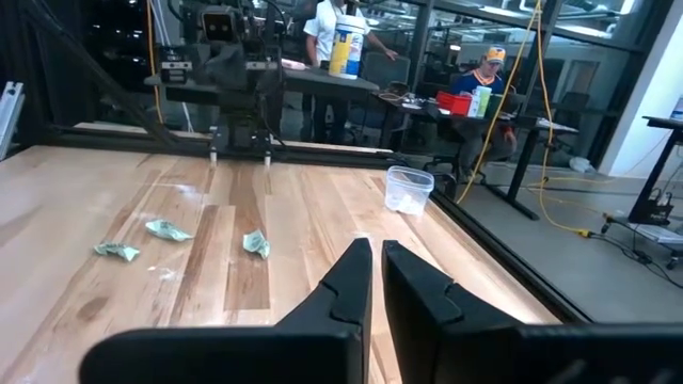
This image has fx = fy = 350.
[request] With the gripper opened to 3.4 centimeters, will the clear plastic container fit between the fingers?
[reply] No
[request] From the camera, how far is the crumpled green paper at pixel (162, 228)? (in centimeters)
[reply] Around 43.4 centimeters
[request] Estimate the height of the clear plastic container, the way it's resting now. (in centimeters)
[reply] Around 5.6 centimeters
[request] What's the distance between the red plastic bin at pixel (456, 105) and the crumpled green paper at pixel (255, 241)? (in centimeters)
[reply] Around 262.7 centimeters
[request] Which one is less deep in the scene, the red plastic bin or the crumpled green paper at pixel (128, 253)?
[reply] The crumpled green paper
